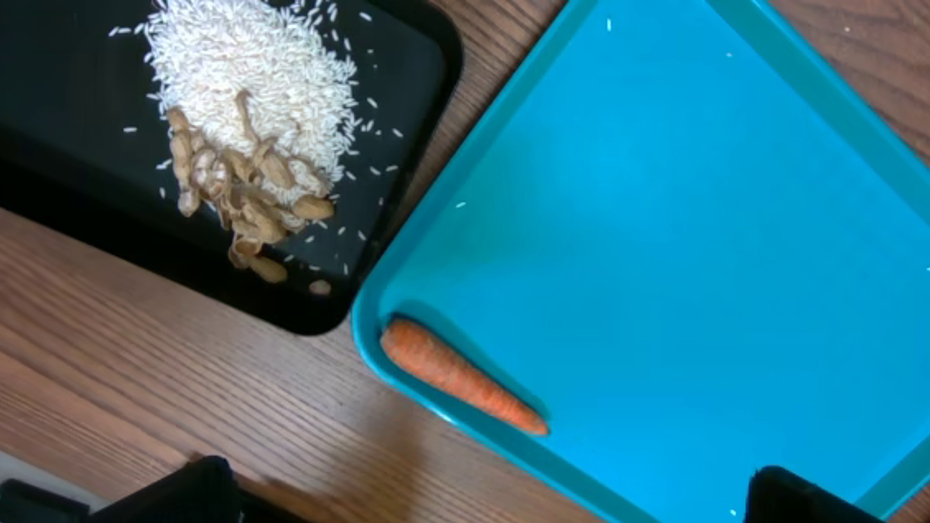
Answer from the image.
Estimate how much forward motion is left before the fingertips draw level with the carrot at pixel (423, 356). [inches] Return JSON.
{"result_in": 8}
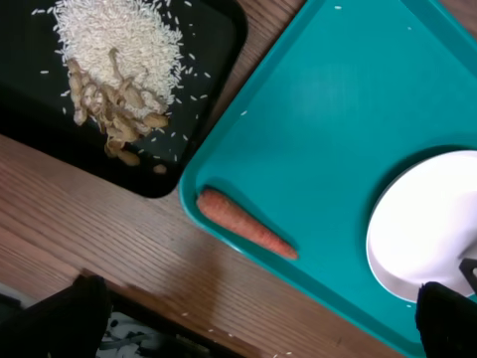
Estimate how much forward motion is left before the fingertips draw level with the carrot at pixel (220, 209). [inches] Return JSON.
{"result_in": 8}
